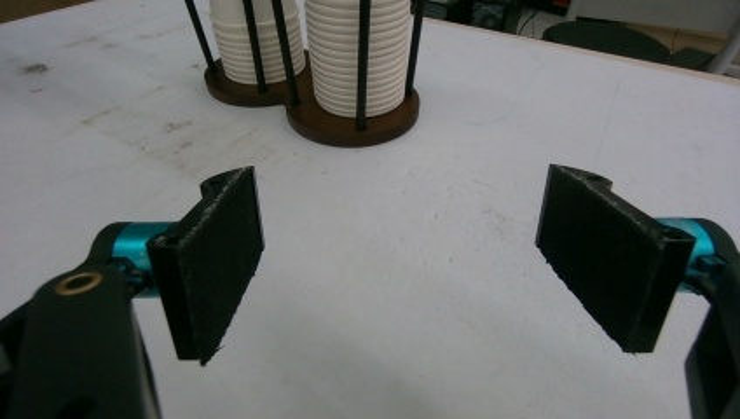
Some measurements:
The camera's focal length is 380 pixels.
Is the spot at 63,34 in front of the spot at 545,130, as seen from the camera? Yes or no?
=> no
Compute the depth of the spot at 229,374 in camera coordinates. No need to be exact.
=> approximately 16 cm
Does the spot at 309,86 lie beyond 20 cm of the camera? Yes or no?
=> yes
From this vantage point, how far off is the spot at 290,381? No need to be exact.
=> approximately 15 cm
